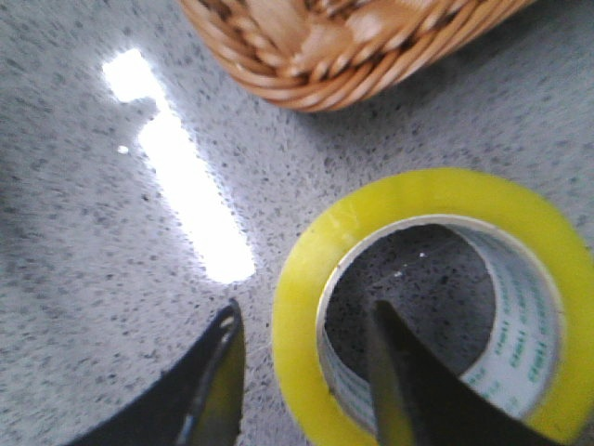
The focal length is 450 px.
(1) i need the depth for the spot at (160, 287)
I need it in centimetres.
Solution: 19.9 cm
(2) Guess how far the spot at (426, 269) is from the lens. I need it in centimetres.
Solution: 19.5 cm
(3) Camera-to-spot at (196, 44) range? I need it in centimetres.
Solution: 19.8 cm
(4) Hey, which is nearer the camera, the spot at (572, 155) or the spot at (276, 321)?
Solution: The spot at (276, 321)
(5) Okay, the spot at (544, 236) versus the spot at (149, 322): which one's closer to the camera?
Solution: The spot at (544, 236)
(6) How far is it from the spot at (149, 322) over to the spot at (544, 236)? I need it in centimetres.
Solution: 15.9 cm
